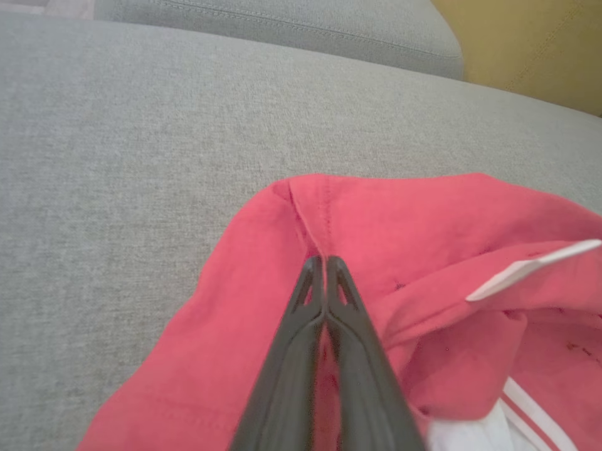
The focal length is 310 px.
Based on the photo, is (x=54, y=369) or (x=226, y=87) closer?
(x=54, y=369)

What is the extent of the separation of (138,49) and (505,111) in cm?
34.3

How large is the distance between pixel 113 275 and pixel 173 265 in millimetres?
23

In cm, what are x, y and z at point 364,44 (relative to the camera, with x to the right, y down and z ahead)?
(9.1, -25.7, 43.7)

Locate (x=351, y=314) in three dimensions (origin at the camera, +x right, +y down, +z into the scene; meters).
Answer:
(0.013, 0.023, 0.077)

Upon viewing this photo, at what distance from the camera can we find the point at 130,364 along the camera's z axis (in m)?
0.11

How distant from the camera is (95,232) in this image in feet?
0.45

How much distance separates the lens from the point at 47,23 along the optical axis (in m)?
0.23

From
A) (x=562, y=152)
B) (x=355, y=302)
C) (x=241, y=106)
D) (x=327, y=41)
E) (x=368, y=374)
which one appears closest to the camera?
(x=368, y=374)

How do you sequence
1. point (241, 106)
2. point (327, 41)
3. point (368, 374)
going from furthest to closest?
1. point (327, 41)
2. point (241, 106)
3. point (368, 374)

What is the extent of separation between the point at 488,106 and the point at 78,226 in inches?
14.05

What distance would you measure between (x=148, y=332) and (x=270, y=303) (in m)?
0.05

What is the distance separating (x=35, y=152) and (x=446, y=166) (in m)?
0.24

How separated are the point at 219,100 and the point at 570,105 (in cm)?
65.1

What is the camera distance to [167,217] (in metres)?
0.15

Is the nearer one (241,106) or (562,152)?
(241,106)

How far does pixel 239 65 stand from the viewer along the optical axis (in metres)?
0.24

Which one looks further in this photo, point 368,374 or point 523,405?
point 523,405

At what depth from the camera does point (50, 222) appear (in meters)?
0.14

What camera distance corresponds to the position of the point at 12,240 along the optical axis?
0.420 ft

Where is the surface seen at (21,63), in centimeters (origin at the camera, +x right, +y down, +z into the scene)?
(-17.0, -9.9, 19.3)

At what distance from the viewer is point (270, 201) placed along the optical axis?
14.1 cm

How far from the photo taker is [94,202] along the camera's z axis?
14.5 cm
